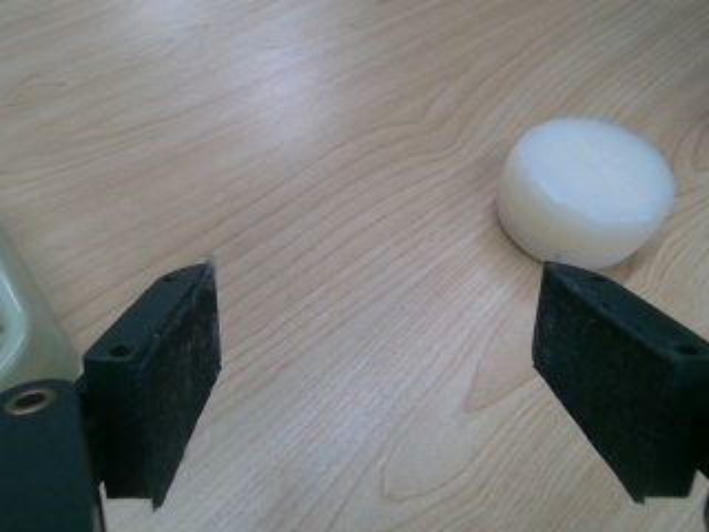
Which is closer to where the photo was taken from, point <628, 56> or point <386, 329>?
Answer:
point <386, 329>
Quick one: depth of the white puck located at <588, 191>?
Answer:
roughly 18.8 cm
Is point <233, 91> farther from the camera than point <648, 404>, or is it the other way around?
Answer:
point <233, 91>
Please tell me the depth of point <160, 364> as seen from the camera.
Answer:
roughly 7.2 cm
More than 9 cm between the camera and point <457, 344>?
Answer:
yes
Point <306, 116> — depth?
Answer:
roughly 26.3 cm
Point <306, 116> from the white puck located at <588, 191>, distance?
Answer:
roughly 14.8 cm
